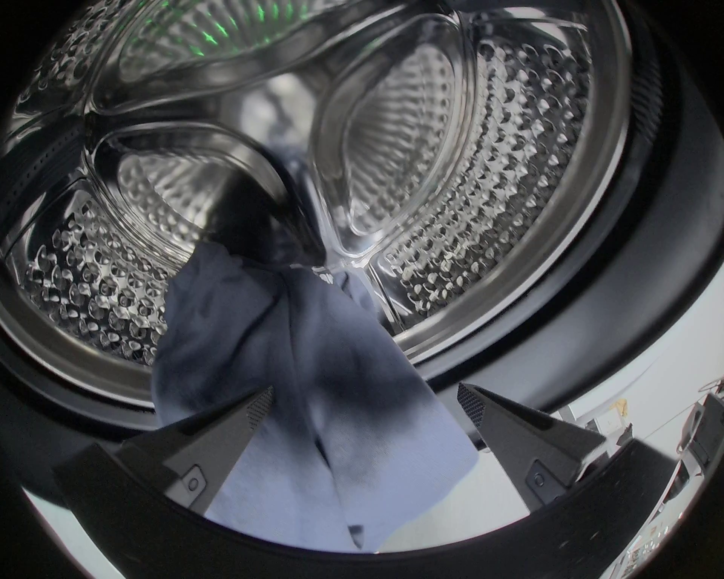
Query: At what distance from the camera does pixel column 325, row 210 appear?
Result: 26.4 cm
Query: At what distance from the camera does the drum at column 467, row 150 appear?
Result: 21.7 cm
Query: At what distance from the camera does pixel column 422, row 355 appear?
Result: 13.7 cm
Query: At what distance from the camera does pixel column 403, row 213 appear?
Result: 32.1 cm
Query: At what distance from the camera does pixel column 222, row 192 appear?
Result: 18.9 cm
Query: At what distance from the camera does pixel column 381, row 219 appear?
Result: 32.5 cm
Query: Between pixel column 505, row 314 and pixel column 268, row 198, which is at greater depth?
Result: pixel column 268, row 198
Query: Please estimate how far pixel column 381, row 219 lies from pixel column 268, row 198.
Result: 18.4 cm
